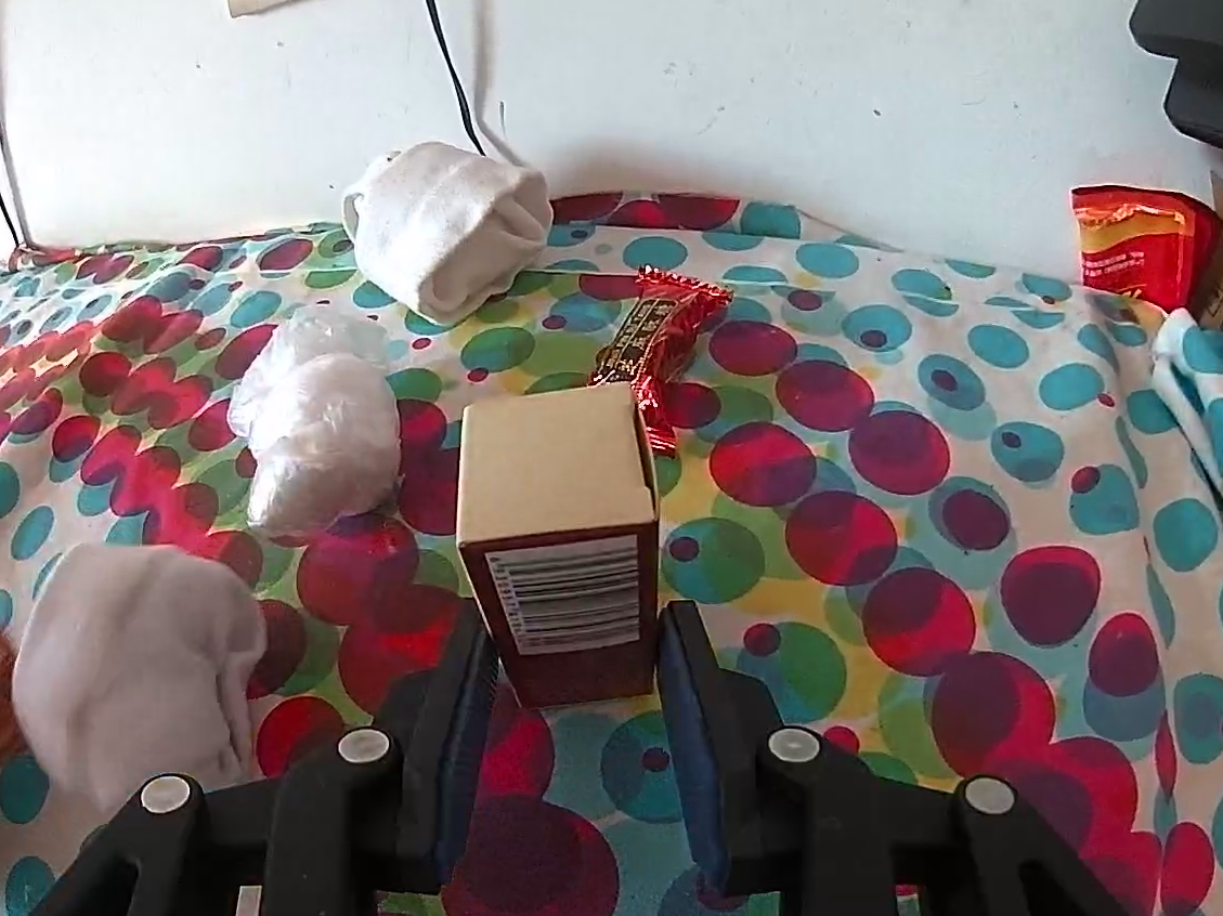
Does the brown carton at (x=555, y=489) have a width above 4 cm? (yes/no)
No

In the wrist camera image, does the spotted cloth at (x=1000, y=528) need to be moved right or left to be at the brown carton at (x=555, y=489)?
Left

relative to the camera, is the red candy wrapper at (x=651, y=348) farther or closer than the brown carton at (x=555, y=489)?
Farther

